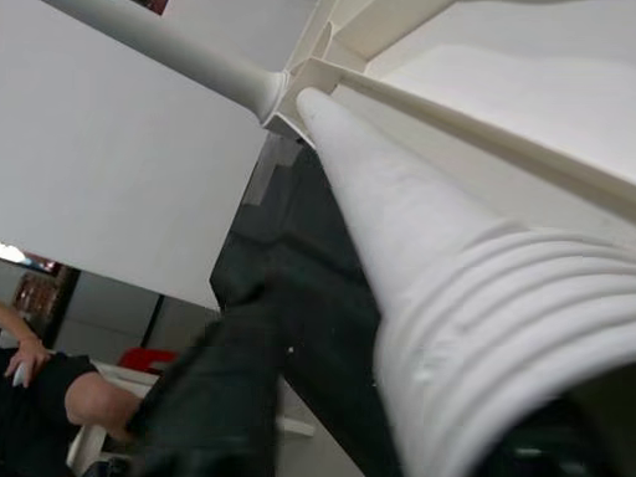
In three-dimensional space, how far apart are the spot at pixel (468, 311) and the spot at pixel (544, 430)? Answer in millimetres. I get 22 millimetres.
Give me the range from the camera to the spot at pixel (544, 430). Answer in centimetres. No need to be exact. It's roughly 6 centimetres from the lens.
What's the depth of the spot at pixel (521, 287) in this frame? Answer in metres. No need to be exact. Roughly 0.08 metres from the viewpoint.
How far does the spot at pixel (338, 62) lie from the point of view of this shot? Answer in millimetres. Maybe 368 millimetres.
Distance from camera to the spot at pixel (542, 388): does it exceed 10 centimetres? No
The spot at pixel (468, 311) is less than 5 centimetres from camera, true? No
